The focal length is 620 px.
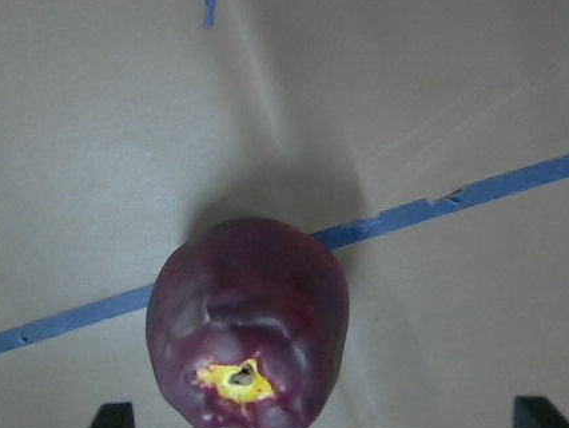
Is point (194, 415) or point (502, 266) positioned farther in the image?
point (502, 266)

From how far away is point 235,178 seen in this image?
0.827 ft

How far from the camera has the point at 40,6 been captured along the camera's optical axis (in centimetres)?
22.8

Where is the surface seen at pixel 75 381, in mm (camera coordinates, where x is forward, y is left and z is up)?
(286, 96, -77)

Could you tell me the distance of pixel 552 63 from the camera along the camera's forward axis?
0.236 m

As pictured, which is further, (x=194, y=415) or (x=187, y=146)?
(x=187, y=146)

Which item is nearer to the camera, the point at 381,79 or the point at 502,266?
the point at 381,79

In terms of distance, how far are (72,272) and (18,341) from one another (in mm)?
45

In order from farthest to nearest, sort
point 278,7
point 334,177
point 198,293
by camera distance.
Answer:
point 334,177, point 278,7, point 198,293

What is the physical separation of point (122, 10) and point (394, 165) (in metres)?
0.121

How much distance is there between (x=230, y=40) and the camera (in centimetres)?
23.2

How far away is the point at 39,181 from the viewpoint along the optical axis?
25.2cm

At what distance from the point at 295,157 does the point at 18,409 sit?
0.583 ft

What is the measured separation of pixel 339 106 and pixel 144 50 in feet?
0.256

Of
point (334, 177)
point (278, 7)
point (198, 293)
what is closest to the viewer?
point (198, 293)

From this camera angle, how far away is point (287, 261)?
208mm

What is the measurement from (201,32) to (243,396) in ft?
0.432

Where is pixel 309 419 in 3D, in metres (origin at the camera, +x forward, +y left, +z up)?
(0.208, -0.008, -0.068)

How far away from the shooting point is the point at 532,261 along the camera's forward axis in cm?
26.6

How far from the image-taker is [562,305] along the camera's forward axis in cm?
27.4

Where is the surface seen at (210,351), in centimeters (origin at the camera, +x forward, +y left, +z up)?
(19.6, 2.3, -4.3)

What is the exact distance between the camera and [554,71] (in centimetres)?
23.7

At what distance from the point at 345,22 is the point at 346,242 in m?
0.090
